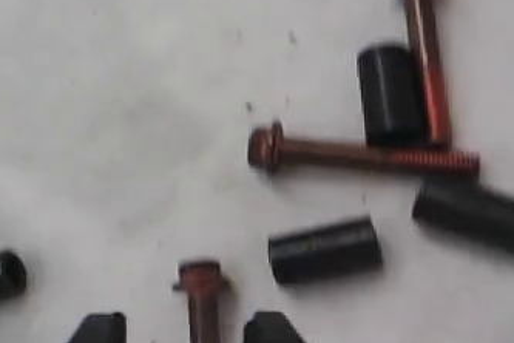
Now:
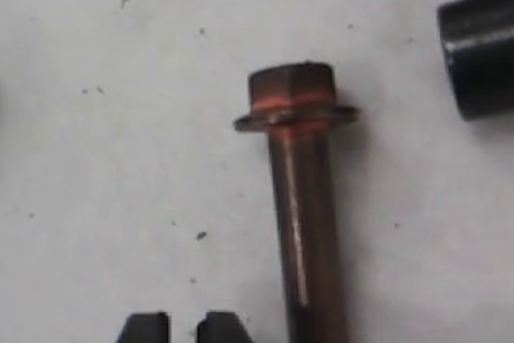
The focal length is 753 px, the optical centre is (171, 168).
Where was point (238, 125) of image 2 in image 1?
[173, 289]
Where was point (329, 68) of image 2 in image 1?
[218, 263]
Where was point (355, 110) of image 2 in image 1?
[230, 284]
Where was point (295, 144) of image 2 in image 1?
[201, 298]
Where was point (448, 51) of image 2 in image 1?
[270, 257]
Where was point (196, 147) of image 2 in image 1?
[152, 301]
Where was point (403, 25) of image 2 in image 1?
[255, 246]
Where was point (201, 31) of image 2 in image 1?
[159, 242]
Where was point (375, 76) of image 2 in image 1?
[242, 269]
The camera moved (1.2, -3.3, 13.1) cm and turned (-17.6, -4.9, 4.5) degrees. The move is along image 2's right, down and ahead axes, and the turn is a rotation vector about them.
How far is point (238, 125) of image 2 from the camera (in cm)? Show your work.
In image 1: (173, 289)
Lens distortion: small
Corrected for the turn = (173, 289) rotated by (17.6, 4.9, -4.5) degrees = (238, 53)
Disparity in y = 53 - 125 = -72 px
Pixels from centre = 53 - 168 = -115 px
Depth = (focal length · move down - pixels from centre · move ahead) / disparity = (753 · (-3.3) - (-115) · 13.1) / (-72) = (-2484.9 - (-1506.5)) / (-72) = -978.4 / (-72) = 13.6 cm
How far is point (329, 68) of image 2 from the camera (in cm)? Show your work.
In image 1: (218, 263)
Lens distortion: small
Corrected for the turn = (218, 263) rotated by (17.6, 4.9, -4.5) degrees = (283, 23)
Disparity in x = 283 - 329 = -46 px
Pixels from centre = 283 - 171 = 112 px
Depth = (focal length · move right - pixels from centre · move ahead) / disparity = (753 · 1.2 - 112 · 13.1) / (-46) = (903.6 - 1467.2) / (-46) = -563.6 / (-46) = 12.3 cm
